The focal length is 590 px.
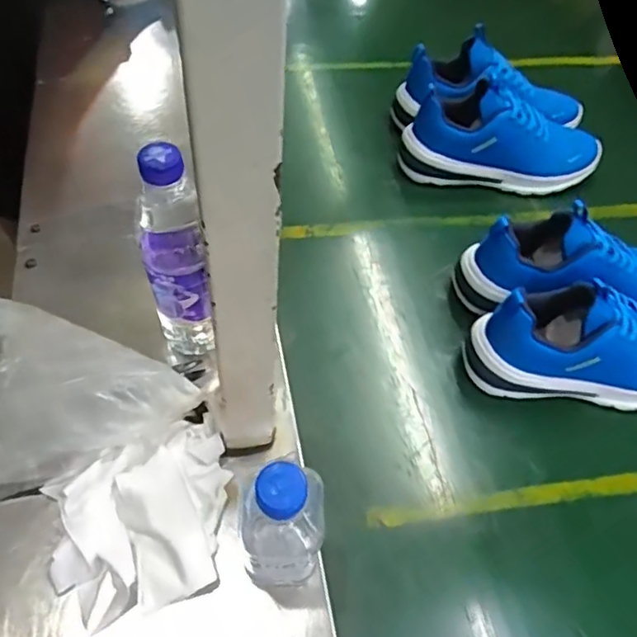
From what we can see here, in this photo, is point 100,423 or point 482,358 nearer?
point 100,423

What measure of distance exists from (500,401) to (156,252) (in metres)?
0.376

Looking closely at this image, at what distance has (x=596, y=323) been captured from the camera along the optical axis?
0.541m

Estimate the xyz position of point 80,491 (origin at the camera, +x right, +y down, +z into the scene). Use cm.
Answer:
(-19.2, 13.9, 47.3)

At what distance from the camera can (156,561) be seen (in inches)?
17.94

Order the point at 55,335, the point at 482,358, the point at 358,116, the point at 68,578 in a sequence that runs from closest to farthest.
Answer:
1. the point at 68,578
2. the point at 55,335
3. the point at 482,358
4. the point at 358,116

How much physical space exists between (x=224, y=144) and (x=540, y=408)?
0.473 m

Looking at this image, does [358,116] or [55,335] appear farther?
[358,116]

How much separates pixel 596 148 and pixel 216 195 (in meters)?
0.683

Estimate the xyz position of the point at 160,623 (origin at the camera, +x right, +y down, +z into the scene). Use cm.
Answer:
(-12.3, 23.7, 45.6)

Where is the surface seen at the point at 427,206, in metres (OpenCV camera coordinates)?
(0.153, -0.158, 0.831)

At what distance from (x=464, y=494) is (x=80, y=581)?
0.338 meters

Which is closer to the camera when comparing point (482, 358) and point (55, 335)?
point (55, 335)

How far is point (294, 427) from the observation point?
0.557 meters

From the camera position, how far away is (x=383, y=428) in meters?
0.577

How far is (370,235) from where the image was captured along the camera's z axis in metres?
0.727

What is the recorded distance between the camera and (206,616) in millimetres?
460

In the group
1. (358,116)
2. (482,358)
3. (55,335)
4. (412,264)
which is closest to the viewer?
(55,335)

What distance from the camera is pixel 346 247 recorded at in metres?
0.698

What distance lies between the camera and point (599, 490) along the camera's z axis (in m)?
0.563

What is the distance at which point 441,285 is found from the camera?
0.690 meters

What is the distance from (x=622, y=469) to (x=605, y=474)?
20 millimetres

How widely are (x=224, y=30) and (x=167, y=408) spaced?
329 mm
